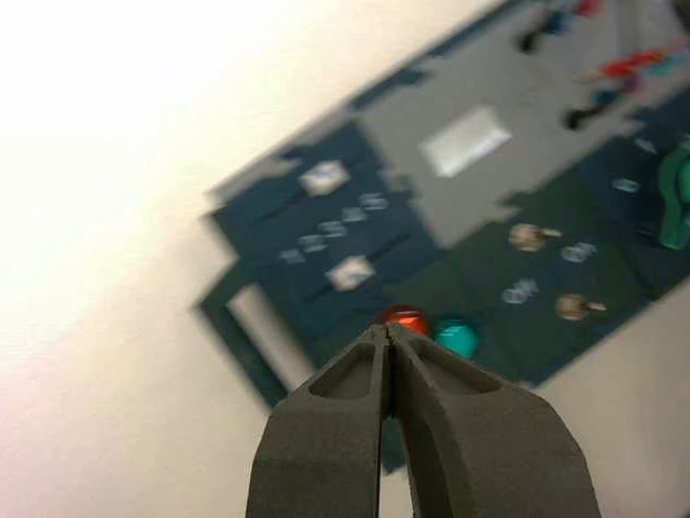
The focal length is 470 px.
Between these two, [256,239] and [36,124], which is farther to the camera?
[36,124]

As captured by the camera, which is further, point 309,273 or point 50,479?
point 50,479

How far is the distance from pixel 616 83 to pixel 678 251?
4.52 inches

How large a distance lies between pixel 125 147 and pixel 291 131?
4.91 inches

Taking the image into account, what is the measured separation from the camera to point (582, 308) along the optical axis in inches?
11.48

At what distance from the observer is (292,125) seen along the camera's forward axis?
1.181 ft

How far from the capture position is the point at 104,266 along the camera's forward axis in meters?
0.356

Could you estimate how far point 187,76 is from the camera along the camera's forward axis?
355 mm

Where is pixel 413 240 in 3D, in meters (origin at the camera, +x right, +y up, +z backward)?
(0.042, 0.011, -0.284)

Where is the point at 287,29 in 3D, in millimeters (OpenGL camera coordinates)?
(-44, 175, -357)

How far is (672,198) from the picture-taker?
10.69 inches

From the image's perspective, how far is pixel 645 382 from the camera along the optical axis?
1.241 feet

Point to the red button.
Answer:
(404,317)

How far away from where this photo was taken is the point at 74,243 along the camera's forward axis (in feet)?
1.163

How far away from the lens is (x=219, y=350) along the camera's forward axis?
0.363 meters

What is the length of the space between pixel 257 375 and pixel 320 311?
0.055 metres

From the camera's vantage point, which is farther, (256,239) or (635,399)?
(635,399)

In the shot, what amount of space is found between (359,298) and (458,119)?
125 mm
